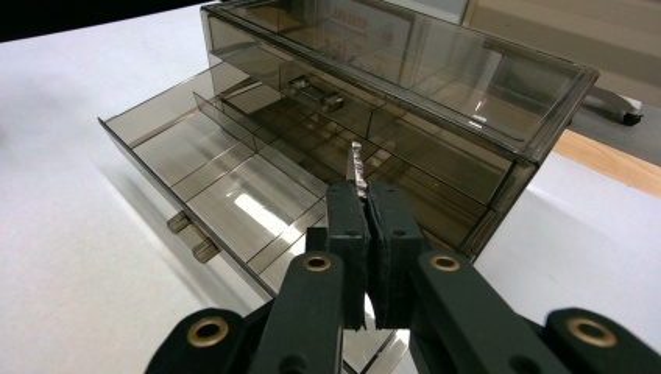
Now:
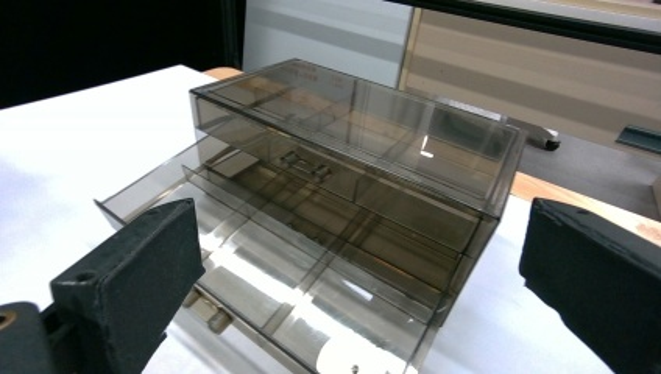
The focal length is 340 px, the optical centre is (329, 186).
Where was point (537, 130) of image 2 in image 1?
[614, 98]
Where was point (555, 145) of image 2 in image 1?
[636, 119]
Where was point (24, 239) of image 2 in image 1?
[44, 156]
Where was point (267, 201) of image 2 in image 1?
[277, 137]
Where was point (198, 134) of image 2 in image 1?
[212, 60]
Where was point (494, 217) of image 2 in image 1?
[532, 161]
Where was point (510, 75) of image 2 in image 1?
[592, 32]
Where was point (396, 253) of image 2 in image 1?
[411, 202]
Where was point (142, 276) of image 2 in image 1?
on the gripper
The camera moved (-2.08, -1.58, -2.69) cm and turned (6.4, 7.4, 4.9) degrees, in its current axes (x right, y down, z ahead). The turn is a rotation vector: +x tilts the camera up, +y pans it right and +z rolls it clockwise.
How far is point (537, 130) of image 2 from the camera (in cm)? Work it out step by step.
Match in image 1: (614, 98)
Lens distortion: small
With the camera's turn undone = (614, 98) rotated by (-6.4, -7.4, -4.9) degrees = (535, 124)
Disparity in y = 124 - 130 = -6 px, too small to triangulate
Depth: about 179.3 cm
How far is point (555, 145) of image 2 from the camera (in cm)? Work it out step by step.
Match in image 1: (636, 119)
Lens distortion: small
With the camera's turn undone = (636, 119) rotated by (-6.4, -7.4, -4.9) degrees = (555, 141)
Disparity in y = 141 - 145 = -4 px, too small to triangulate
Depth: about 175.9 cm
